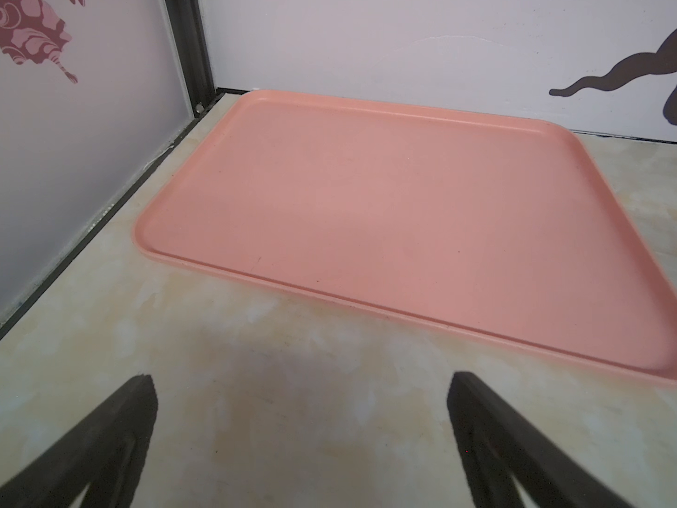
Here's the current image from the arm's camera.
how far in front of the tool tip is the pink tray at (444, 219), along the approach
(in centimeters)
17.4 centimeters
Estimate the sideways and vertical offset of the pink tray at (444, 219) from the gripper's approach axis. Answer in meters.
Right: 0.127 meters, then down: 0.035 meters
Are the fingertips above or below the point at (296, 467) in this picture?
Above
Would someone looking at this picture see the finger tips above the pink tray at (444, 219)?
No
